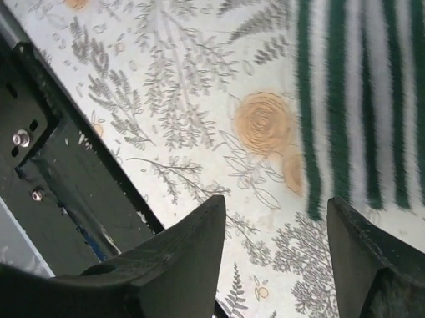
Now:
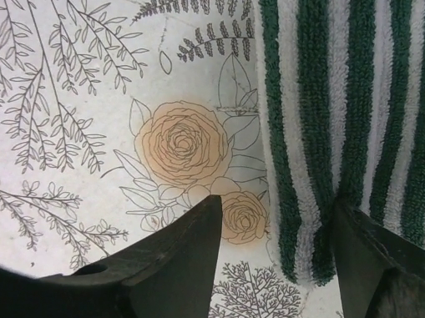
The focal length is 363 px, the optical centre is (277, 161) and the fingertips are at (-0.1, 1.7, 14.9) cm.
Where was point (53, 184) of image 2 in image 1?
[185, 157]
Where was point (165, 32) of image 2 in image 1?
[247, 47]
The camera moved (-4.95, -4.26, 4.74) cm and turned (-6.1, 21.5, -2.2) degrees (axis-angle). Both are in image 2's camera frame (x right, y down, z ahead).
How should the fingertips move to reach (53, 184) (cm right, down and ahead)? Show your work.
In image 1: (185, 157)
Lens distortion: small
With the camera's turn undone = (185, 157) rotated by (6.1, -21.5, 2.2) degrees = (15, 106)
Disparity in y = 106 - 184 = -78 px
Pixels from centre = 106 - 161 = -55 px
Depth = (focal length * move down - pixels from centre * move ahead) / disparity = (363 * (-4.26) - (-55) * 4.74) / (-78) = (-1546.38 - (-260.7)) / (-78) = -1285.68 / (-78) = 16.5 cm
Right of the camera = (x - centre x) * depth / focal length = (53 - 277) * 16.5 / 363 = -10.2 cm
Down from the camera = (y - centre y) * depth / focal length = (184 - 161) * 16.5 / 363 = 1.0 cm
Offset = (right, down, depth) - fingertips = (-10.2, 1.0, 16.5) - (-0.1, 1.7, 14.9) = (-10.1, -0.7, 1.6) cm
Between the fingers? no
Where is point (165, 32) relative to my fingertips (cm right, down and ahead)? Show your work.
In image 1: (247, 47)
Lens distortion: small
With the camera's turn undone = (247, 47) rotated by (6.1, -21.5, 2.2) degrees = (99, -17)
Disparity in x = 99 - 165 = -66 px
Pixels from centre = 99 - 277 = -178 px
Depth = (focal length * move right - pixels from centre * move ahead) / disparity = (363 * (-4.95) - (-178) * 4.74) / (-66) = (-1796.85 - (-843.72)) / (-66) = -953.13 / (-66) = 14.4 cm
Right of the camera = (x - centre x) * depth / focal length = (165 - 277) * 14.4 / 363 = -4.4 cm
Down from the camera = (y - centre y) * depth / focal length = (32 - 161) * 14.4 / 363 = -5.1 cm
Offset = (right, down, depth) - fingertips = (-4.4, -5.1, 14.4) - (-0.1, 1.7, 14.9) = (-4.3, -6.8, -0.5) cm
Between the fingers? no
